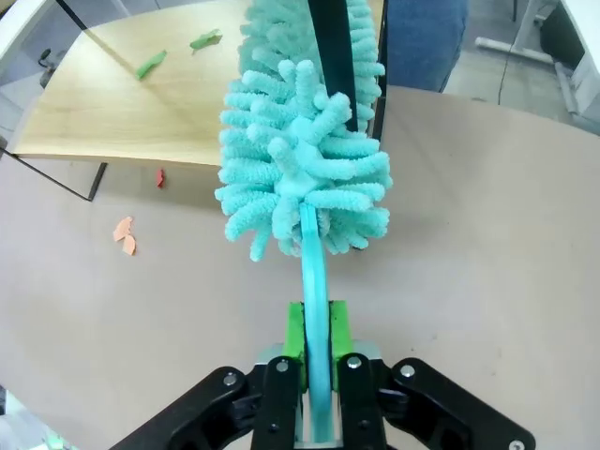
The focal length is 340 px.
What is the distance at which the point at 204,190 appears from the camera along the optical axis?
407 mm

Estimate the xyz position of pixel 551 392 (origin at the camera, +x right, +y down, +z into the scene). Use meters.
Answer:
(0.274, 0.175, 0.266)

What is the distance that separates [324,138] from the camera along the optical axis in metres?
0.131

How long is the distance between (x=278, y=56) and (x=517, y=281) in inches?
12.82

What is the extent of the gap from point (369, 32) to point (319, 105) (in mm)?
48

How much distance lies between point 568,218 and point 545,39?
1.737m

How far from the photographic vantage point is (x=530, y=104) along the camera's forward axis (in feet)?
4.341

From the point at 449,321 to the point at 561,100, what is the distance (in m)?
1.733

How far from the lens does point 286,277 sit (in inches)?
14.09

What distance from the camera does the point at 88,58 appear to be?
30.0 centimetres

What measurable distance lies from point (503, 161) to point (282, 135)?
0.338m

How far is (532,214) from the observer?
325 mm

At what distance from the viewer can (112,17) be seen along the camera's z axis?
73.86 inches

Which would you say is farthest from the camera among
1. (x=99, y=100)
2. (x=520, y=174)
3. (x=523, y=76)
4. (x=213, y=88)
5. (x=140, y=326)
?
(x=523, y=76)

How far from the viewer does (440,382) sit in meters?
0.088

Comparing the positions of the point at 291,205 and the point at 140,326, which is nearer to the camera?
the point at 291,205

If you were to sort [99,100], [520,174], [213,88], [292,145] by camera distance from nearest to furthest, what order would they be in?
1. [292,145]
2. [213,88]
3. [99,100]
4. [520,174]

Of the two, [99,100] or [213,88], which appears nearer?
[213,88]

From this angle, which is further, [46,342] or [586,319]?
[46,342]

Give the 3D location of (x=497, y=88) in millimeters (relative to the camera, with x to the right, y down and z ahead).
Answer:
(977, -713, 1379)

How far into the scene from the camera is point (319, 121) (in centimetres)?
12.3

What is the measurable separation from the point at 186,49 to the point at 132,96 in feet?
0.211

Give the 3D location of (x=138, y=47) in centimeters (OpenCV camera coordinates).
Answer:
(-16.5, -18.8, 28.0)
